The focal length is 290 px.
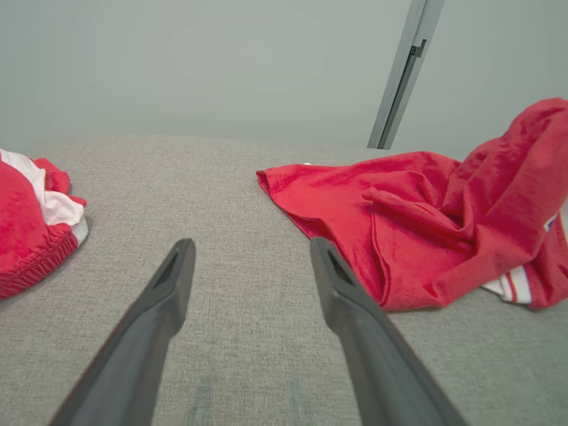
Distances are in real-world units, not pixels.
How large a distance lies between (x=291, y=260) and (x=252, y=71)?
0.545 meters

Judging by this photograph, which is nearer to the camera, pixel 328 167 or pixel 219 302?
pixel 219 302

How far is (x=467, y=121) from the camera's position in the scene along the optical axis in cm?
75.5

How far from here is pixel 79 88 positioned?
0.612m

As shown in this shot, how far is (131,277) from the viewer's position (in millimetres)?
189

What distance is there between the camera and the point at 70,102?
625mm

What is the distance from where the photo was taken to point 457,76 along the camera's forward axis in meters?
0.696

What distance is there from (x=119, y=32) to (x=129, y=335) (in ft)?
2.313

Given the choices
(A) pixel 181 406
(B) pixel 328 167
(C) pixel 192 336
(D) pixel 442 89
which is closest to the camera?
(A) pixel 181 406

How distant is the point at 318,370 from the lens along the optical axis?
158mm

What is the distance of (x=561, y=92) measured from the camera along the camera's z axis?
0.721 metres

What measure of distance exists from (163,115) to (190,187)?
1.528ft

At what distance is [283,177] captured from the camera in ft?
0.958

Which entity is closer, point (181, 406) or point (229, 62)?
point (181, 406)

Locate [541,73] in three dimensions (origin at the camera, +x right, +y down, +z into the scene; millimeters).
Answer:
(596, -323, 699)

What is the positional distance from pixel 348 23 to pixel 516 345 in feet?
2.071

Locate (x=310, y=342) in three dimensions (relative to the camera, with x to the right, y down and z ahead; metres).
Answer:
(0.016, 0.077, 0.170)
